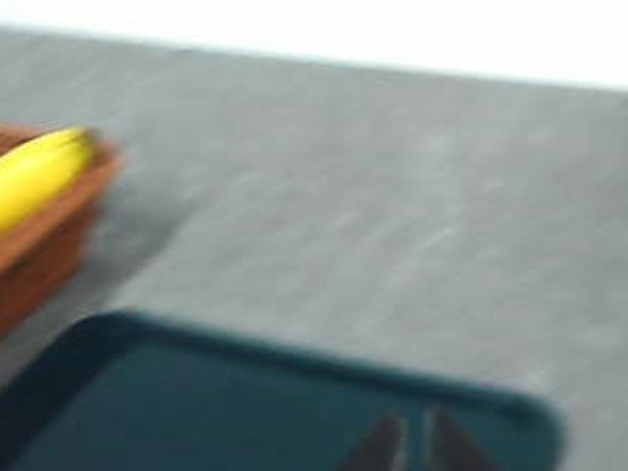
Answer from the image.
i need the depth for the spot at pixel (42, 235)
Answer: Roughly 510 millimeters.
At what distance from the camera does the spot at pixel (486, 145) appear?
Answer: Roughly 658 millimeters from the viewpoint.
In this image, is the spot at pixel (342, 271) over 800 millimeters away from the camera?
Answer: no
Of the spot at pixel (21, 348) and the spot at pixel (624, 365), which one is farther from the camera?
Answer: The spot at pixel (21, 348) lies farther out.
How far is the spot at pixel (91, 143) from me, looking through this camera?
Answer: About 557 millimeters from the camera.
